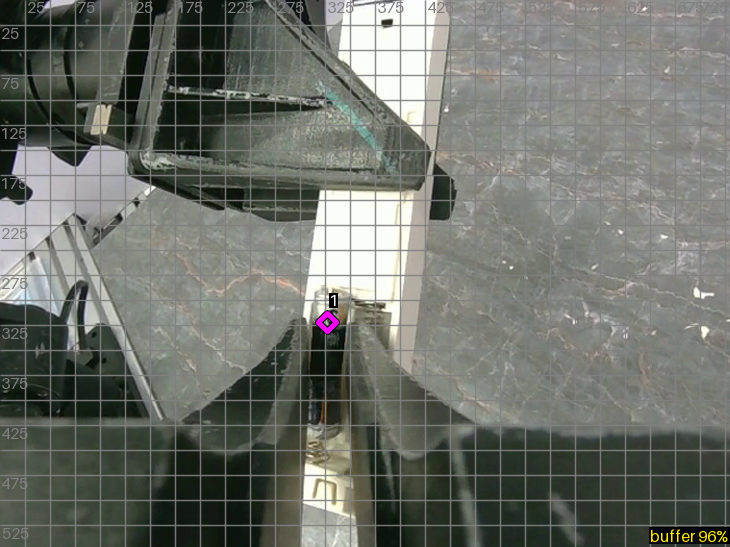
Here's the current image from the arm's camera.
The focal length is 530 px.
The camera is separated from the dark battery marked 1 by 143 millimetres.
